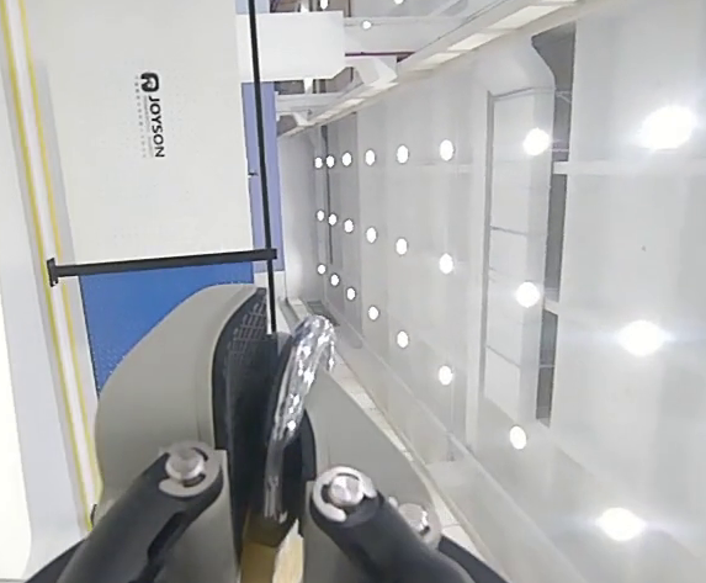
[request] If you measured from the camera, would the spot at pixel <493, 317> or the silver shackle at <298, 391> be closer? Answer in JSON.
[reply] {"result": "silver shackle at <298, 391>"}
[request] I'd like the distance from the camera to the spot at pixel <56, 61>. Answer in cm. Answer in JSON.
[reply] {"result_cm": 264}
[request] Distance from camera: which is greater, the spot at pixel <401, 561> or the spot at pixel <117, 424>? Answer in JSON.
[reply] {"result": "spot at pixel <117, 424>"}
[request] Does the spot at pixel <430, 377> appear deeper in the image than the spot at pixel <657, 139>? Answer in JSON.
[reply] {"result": true}
